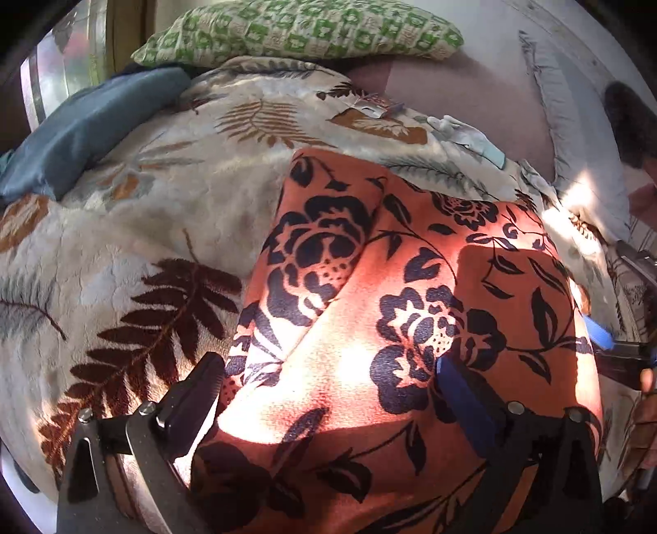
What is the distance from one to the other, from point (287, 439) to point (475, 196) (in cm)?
31.1

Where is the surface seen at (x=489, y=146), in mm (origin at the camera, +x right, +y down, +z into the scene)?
(316, -267, 363)

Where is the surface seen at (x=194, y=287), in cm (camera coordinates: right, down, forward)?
(-7.6, 0.3, 13.0)

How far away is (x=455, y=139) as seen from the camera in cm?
37.1

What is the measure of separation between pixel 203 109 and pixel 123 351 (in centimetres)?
33.4

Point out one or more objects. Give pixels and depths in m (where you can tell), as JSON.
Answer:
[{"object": "blue cushion", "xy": [82, 123]}, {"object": "green patterned pillow", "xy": [296, 32]}, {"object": "leaf-print blanket", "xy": [122, 246], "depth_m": 0.126}, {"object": "grey pillow", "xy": [563, 123]}]

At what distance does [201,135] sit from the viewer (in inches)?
8.80

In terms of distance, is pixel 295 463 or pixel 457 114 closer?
pixel 295 463

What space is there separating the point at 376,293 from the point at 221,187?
158 millimetres

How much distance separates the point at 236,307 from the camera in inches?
5.21

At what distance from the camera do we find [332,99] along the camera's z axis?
331 millimetres

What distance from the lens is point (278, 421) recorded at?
7.1 centimetres

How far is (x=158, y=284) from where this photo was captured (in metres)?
0.125

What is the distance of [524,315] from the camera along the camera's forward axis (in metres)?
0.114

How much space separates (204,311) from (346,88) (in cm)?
45.2

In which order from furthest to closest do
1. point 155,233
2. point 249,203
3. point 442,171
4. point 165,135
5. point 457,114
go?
1. point 457,114
2. point 442,171
3. point 165,135
4. point 249,203
5. point 155,233

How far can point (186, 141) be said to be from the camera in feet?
0.705

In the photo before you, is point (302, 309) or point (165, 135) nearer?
point (302, 309)
